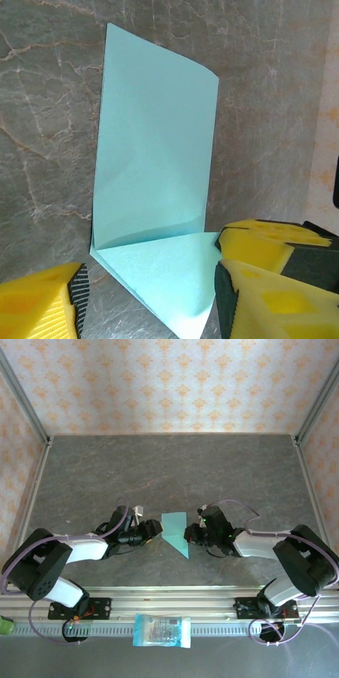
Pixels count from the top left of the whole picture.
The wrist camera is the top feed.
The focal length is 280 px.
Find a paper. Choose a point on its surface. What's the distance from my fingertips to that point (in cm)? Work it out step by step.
Where the fingertips would meet: at (150, 275), depth ≈ 9.4 cm
Paper: at (153, 163), depth ≈ 15.1 cm
Forward = object depth - fingertip depth = 15.1 - 9.4 = 5.7 cm
Right of the fingertips ≈ 0.3 cm
Down from the fingertips ≈ -3.9 cm
Straight-line distance = sqrt(forward^2 + right^2 + down^2) = sqrt(5.7^2 + 0.3^2 + (-3.9)^2) = 6.9 cm
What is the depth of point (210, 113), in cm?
19.7
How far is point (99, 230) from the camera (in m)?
0.125
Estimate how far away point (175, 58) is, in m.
0.156
